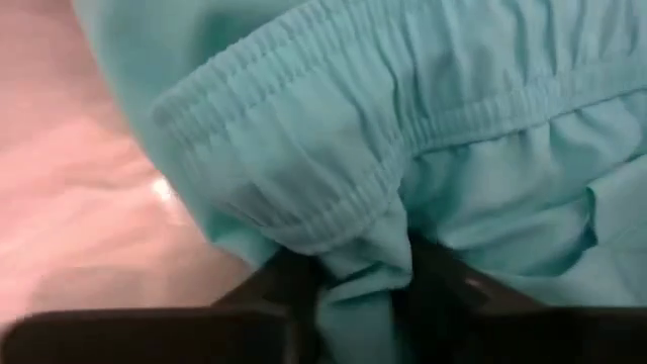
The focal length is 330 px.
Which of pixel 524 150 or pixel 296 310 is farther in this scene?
pixel 524 150

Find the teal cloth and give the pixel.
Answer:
(353, 293)

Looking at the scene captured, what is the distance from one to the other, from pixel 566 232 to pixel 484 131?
4.5cm

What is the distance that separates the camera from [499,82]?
98 millimetres

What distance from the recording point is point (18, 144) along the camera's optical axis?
0.285 ft

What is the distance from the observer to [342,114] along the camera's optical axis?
3.37 inches

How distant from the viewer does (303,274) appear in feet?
0.24

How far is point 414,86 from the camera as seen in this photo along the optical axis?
0.10 meters

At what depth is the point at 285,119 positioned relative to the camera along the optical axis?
0.08 m

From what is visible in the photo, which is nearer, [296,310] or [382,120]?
[296,310]

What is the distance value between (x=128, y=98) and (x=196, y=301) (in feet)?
0.21

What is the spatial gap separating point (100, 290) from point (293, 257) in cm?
5.7

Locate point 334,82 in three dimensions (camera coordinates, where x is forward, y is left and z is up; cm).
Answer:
(8.7, -0.2, 2.7)

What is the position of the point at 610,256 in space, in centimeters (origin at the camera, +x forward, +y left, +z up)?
(11.6, -10.2, -2.5)

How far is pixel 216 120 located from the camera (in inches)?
3.33

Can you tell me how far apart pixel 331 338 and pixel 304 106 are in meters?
0.07

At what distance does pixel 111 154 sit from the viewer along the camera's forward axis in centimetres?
9.3
